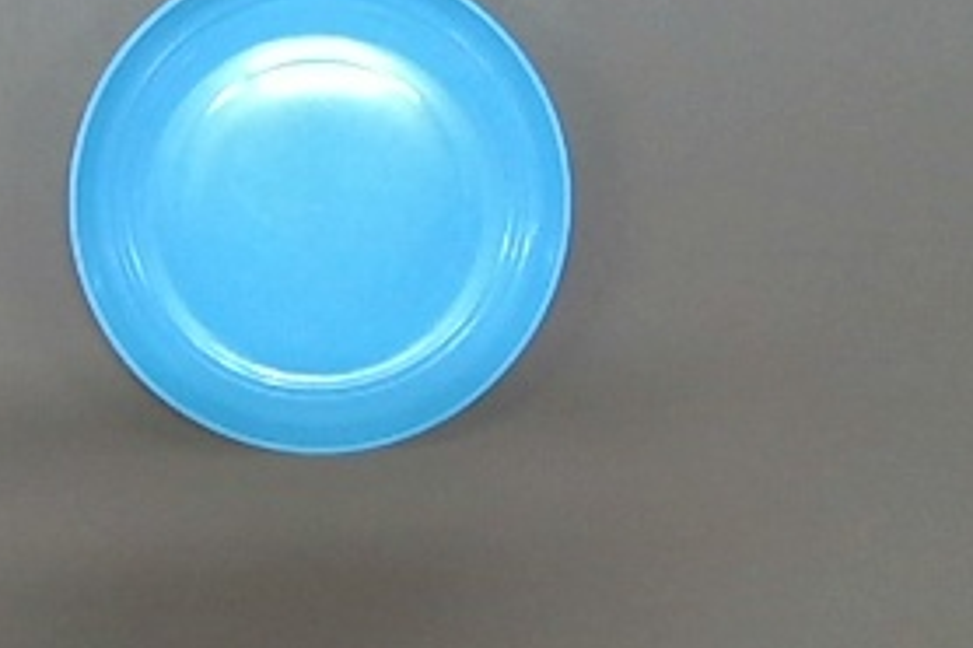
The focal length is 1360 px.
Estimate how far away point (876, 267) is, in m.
0.571
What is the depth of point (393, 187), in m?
0.551
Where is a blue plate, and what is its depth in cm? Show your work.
Pixel: (323, 152)
Edge pixels: (71, 201), (568, 201)
Size in pixels = 568 - 71 = 497 px
Actual size ~ 19.6 cm
Depth = focal length * actual size / size in pixels = 1360 * 19.6 / 497 = 53.6 cm
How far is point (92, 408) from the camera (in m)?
0.574
